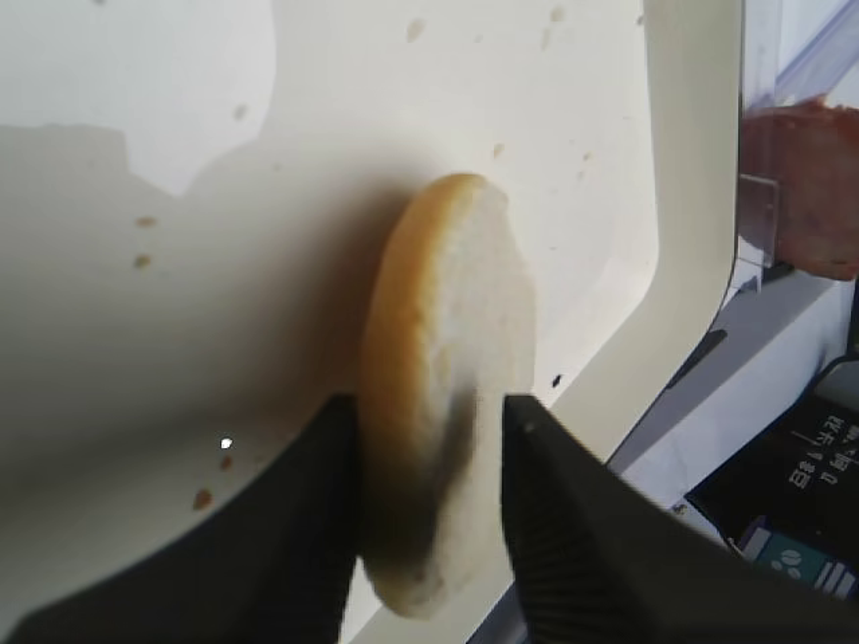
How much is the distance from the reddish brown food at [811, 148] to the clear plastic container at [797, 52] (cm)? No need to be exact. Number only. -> 9
